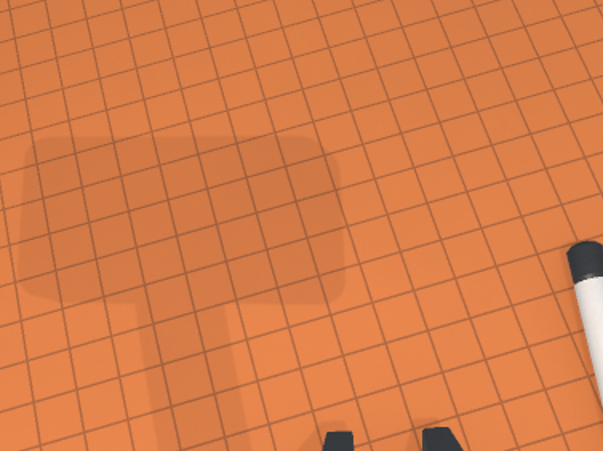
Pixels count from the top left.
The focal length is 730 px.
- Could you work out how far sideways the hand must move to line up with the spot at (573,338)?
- My estimate is 4.1 cm right.
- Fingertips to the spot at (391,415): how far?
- Looks like 0.9 cm.
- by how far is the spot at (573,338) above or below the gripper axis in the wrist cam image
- Estimate: 1.4 cm up.
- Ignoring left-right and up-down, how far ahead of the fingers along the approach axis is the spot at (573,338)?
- 1.8 cm more.
